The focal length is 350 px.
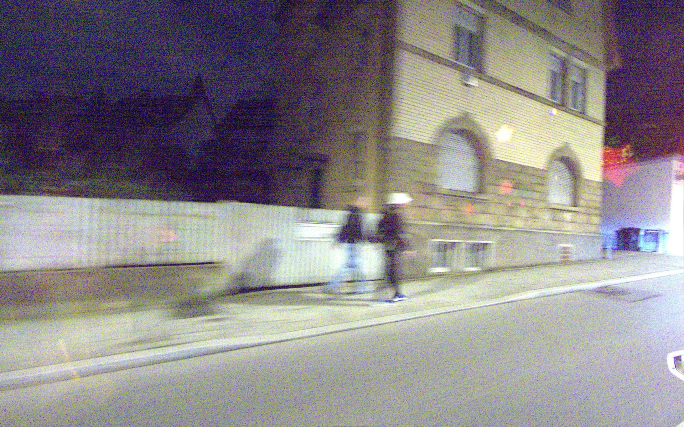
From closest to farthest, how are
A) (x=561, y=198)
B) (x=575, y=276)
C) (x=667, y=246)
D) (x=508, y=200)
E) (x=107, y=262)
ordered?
(x=107, y=262) < (x=575, y=276) < (x=508, y=200) < (x=561, y=198) < (x=667, y=246)

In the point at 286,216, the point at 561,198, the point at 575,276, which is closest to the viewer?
the point at 286,216

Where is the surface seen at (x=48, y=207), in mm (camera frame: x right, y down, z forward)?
(-3977, -103, 4718)

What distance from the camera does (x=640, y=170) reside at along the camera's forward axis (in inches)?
668

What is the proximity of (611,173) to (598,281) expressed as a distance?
1367cm

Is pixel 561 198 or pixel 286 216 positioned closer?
pixel 286 216

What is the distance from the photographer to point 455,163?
9.12 meters

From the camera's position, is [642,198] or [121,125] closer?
[642,198]

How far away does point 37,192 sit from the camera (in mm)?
5381

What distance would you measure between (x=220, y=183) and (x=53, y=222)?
42.6 feet

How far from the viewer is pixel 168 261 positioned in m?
5.72

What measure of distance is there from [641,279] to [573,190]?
409cm

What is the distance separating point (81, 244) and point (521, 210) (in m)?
10.3

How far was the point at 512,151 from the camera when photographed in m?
9.97

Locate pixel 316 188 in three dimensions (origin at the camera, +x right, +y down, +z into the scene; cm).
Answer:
(-90, -87, 1135)

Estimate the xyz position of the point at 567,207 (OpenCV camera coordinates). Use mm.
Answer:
(7244, -277, 11415)

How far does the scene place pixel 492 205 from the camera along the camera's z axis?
9.49 metres

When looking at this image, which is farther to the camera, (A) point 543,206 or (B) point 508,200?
(A) point 543,206

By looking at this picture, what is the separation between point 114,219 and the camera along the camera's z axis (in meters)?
5.09

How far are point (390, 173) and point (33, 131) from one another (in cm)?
2605

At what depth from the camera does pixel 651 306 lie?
590 centimetres

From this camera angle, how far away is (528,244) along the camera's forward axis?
33.6 feet

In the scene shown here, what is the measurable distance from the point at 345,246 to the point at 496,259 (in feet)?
18.0
